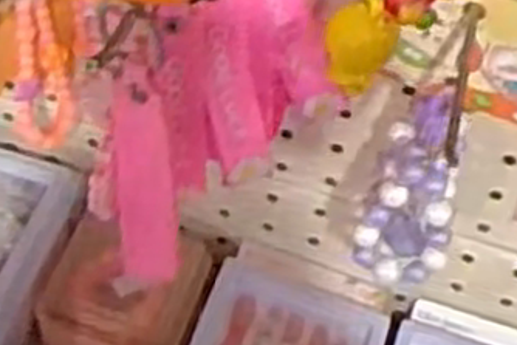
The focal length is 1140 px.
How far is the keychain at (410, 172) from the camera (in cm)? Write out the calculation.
Opposite edges: (449, 83), (388, 285)
Physical size: about 8.4 cm
Apparent size = sqrt((449 - 388)^2 + (285 - 83)^2) = 211 px
Depth = focal length * physical size / apparent size = 1140 * 8.4 / 211 = 45.4 cm
